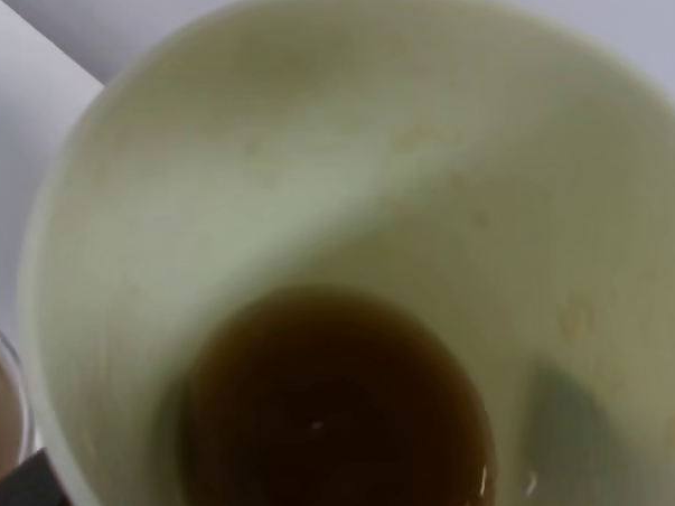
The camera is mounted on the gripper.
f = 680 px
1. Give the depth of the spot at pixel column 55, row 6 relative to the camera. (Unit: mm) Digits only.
312
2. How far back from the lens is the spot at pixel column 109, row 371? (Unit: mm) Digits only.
95
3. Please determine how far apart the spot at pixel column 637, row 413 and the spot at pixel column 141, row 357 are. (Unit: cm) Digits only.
7.3
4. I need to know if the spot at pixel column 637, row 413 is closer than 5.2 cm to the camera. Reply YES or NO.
NO
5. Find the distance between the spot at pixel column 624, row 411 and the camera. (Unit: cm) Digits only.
10.0
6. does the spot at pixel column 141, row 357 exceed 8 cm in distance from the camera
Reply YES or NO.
YES
